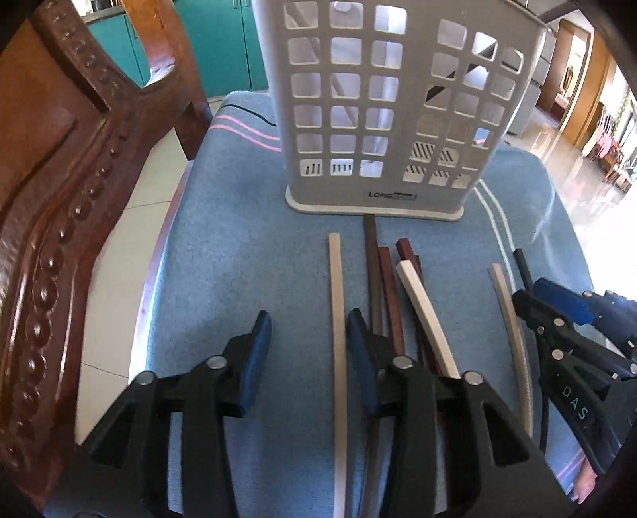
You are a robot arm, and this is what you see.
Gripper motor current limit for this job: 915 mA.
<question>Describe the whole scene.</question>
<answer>A blue cloth with pink and white stripes covers a surface holding several thin sticks and a pale plastic basket. Black gripper jaws reach in from the bottom and right, and carved dark wood stands at the left. Behind are teal cabinets and a shiny tiled floor.</answer>
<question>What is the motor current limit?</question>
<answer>915 mA</answer>
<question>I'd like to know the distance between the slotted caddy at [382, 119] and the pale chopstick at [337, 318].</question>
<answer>It comes to 10.5 centimeters.</answer>
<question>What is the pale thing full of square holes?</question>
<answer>It is a plastic basket.</answer>
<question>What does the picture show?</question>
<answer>Robot grippers reach over a blue cloth-covered surface with light and dark sticks and a pale plastic basket on it.</answer>
